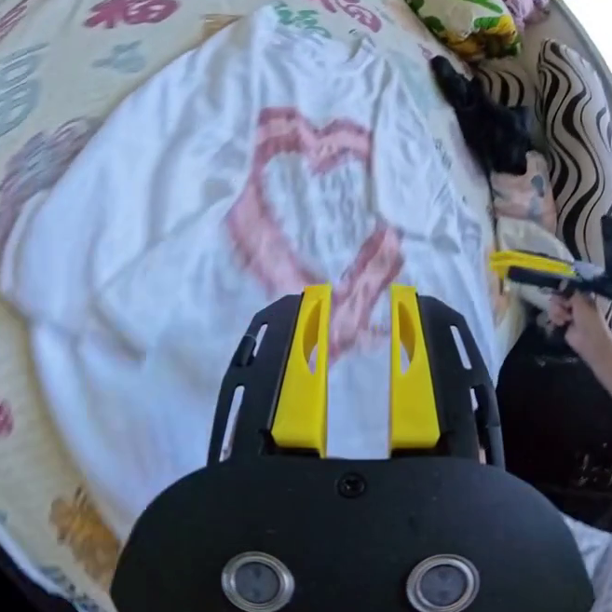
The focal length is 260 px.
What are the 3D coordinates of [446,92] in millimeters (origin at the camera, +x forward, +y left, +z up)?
(453, -331, 541)

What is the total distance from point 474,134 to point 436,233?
1.305 feet

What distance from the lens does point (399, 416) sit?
0.216 feet

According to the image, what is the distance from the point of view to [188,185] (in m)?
0.21

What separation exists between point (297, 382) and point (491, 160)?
75.0cm

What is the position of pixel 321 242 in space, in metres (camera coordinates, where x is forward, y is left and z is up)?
(0.265, -0.015, 0.065)

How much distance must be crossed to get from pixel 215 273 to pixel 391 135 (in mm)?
330

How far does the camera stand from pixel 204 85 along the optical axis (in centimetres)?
20.7

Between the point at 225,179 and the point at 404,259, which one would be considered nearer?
the point at 225,179

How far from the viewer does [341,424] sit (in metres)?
0.27

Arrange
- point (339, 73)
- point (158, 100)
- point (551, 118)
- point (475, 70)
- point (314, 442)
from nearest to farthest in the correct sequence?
point (314, 442) → point (158, 100) → point (339, 73) → point (551, 118) → point (475, 70)

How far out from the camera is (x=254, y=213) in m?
0.23

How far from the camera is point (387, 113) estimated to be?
33.4 cm

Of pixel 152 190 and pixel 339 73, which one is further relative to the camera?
pixel 339 73

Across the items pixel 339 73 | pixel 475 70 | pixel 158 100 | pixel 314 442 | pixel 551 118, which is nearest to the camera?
pixel 314 442

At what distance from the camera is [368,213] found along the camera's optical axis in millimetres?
297

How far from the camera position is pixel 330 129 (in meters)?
0.28

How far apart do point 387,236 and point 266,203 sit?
0.16 meters

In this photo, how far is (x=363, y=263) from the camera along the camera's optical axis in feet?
0.95

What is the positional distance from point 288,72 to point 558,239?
2.654 feet

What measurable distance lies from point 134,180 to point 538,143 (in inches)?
41.85

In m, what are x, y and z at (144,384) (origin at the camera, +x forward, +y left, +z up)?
(0.185, 0.128, -0.062)
